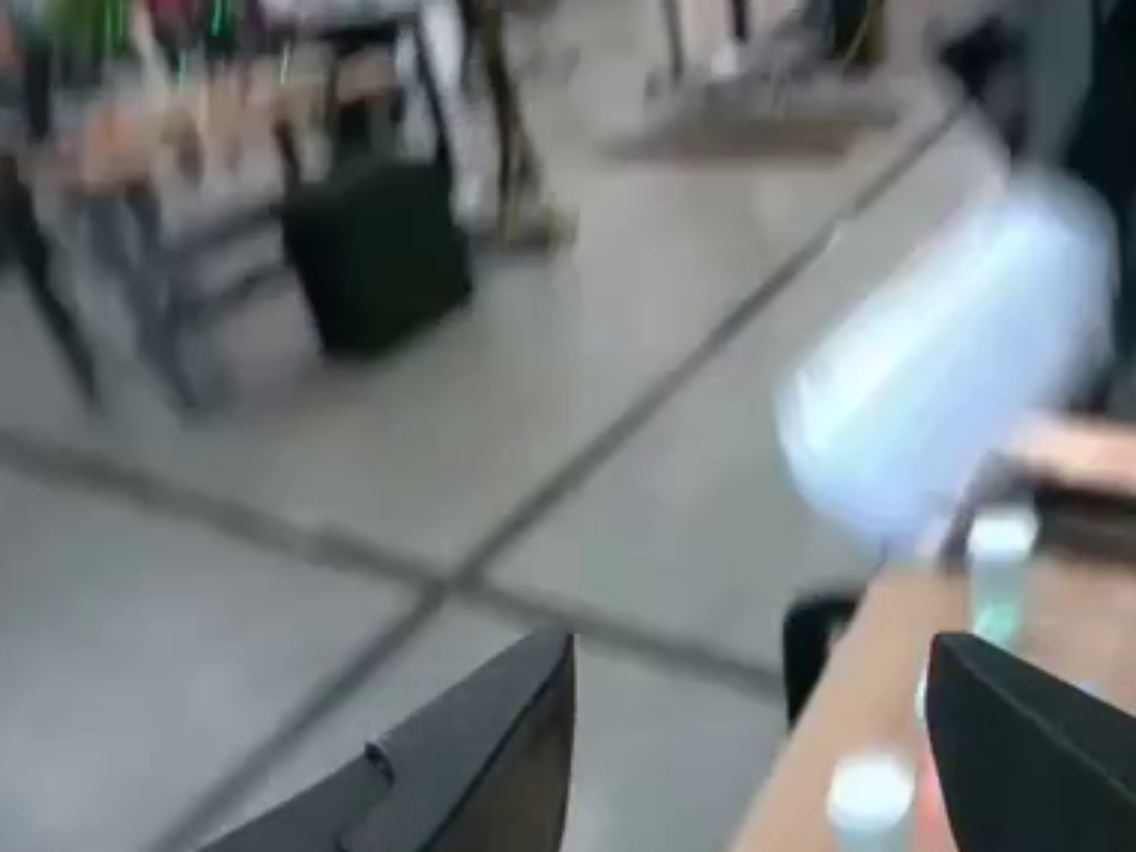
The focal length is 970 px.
width of the white cap at pixel [871, 787]? (Unit: inches) Roughly is fine. Write numbers in words.
=> one inch
